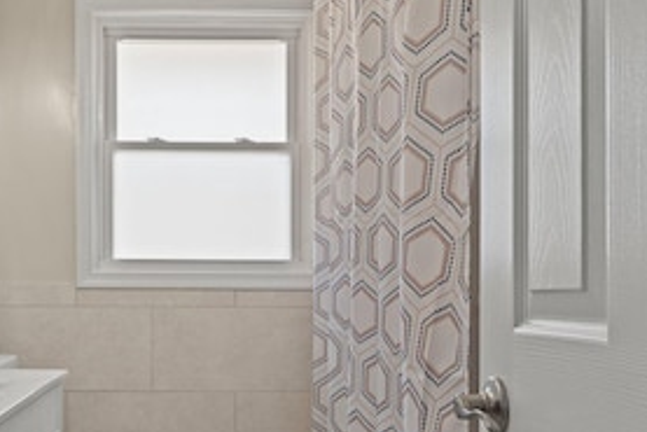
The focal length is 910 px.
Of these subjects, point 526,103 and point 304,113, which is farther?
point 304,113

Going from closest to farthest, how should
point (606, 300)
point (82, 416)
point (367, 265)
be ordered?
point (606, 300) → point (367, 265) → point (82, 416)

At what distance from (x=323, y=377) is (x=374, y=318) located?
0.70m

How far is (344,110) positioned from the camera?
2784 mm

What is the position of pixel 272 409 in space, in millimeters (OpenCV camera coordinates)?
(-188, 702, 3250)

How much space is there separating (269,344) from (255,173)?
64 cm

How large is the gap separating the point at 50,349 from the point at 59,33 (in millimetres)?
1140

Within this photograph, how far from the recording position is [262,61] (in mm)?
3421

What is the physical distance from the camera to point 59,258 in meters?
3.21

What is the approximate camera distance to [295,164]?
3.40 m

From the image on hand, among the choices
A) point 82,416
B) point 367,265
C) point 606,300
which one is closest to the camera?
point 606,300

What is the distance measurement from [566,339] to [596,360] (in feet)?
0.21

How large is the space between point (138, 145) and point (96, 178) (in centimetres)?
20

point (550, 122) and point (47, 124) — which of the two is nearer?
point (550, 122)

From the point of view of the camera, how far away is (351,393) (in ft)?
8.68

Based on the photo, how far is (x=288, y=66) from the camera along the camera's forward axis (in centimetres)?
341

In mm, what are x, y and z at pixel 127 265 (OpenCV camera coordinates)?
(-717, 178, 3258)

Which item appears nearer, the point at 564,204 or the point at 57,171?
the point at 564,204

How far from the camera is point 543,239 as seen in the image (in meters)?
0.96

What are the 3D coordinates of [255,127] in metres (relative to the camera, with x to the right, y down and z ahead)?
(-0.26, -0.33, 3.41)

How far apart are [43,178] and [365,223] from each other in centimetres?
136

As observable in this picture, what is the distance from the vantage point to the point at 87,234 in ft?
10.5

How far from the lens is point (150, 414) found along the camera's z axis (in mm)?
3190
